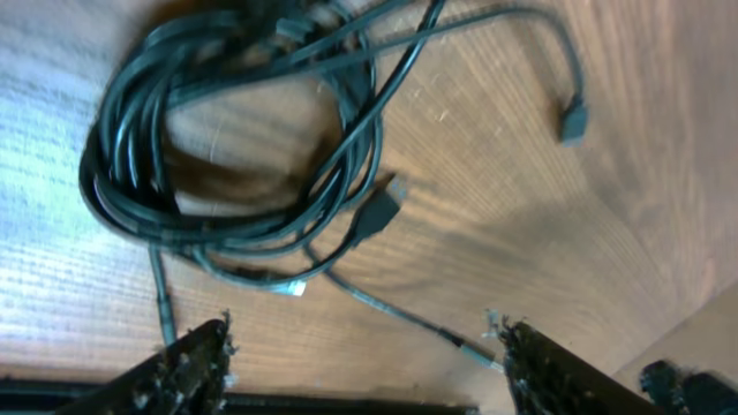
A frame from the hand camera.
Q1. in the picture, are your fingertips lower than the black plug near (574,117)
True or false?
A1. true

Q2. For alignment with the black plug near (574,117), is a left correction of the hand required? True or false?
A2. false

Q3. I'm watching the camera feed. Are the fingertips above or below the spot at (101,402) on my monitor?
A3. above

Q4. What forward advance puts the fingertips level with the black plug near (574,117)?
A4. 16.0 cm

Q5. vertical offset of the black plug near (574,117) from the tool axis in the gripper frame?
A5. up: 2.2 cm

